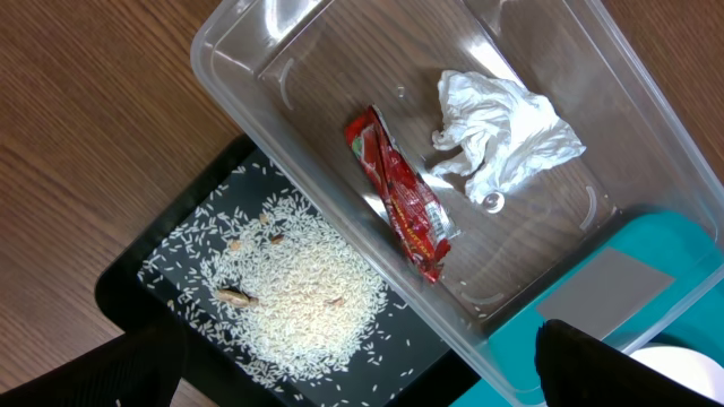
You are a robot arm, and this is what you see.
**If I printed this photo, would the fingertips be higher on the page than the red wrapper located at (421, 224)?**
No.

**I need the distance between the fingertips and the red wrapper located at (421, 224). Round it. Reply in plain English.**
Distance from the fingertips to the red wrapper: 8 inches.

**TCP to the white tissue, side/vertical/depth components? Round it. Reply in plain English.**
Relative to the gripper's fingertips, the white tissue is positioned 4 inches to the right, 0 inches up and 7 inches forward.

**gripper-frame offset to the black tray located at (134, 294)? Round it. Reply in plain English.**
The TCP reaches the black tray located at (134, 294) after a tool-frame translation of 8 inches to the left, 5 inches down and 7 inches forward.

